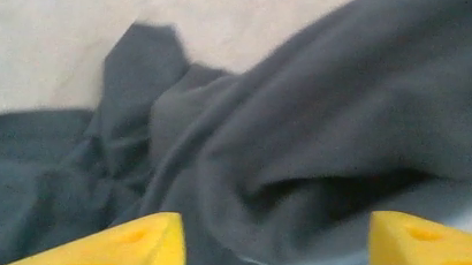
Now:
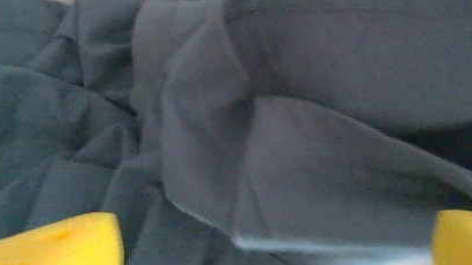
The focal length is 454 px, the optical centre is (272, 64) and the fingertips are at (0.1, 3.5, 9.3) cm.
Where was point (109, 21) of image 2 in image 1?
[127, 119]
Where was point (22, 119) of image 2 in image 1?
[58, 209]
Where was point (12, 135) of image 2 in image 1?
[49, 224]
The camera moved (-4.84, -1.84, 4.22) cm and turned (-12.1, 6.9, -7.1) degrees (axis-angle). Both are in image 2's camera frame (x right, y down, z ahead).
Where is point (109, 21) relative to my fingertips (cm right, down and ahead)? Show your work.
Same point in image 1: (127, 119)
Lens distortion: small
Corrected for the turn = (127, 119) rotated by (12.1, -6.9, 7.1) degrees = (64, 0)
Shift in x = 64 - 109 = -45 px
Pixels from centre = 64 - 272 = -208 px
Depth = (focal length * move right - pixels from centre * move ahead) / shift = (454 * (-4.84) - (-208) * 4.22) / (-45) = (-2197.36 - (-877.76)) / (-45) = -1319.6 / (-45) = 29.3 cm
Right of the camera = (x - centre x) * depth / focal length = (109 - 272) * 29.3 / 454 = -10.5 cm
Down from the camera = (y - centre y) * depth / focal length = (21 - 64) * 29.3 / 454 = -2.8 cm
Offset = (right, down, depth) - fingertips = (-10.5, -2.8, 29.3) - (0.1, 3.5, 9.3) = (-10.6, -6.3, 20.0) cm
Would closing now pinch that exact spot? no
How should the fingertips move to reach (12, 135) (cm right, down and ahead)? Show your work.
Same point in image 1: (49, 224)
Lens distortion: small
Corrected for the turn = (49, 224) rotated by (12.1, -6.9, 7.1) degrees = (-24, 97)
Shift in y = 97 - 135 = -38 px
Pixels from centre = 97 - 64 = 33 px
Depth = (focal length * move down - pixels from centre * move ahead) / shift = (454 * (-1.84) - 33 * 4.22) / (-38) = (-835.36 - 139.26) / (-38) = -974.62 / (-38) = 25.6 cm
Right of the camera = (x - centre x) * depth / focal length = (12 - 272) * 25.6 / 454 = -14.7 cm
Down from the camera = (y - centre y) * depth / focal length = (135 - 64) * 25.6 / 454 = 4.0 cm
Offset = (right, down, depth) - fingertips = (-14.7, 4.0, 25.6) - (0.1, 3.5, 9.3) = (-14.8, 0.5, 16.3) cm
Would closing now pinch that exact spot? no
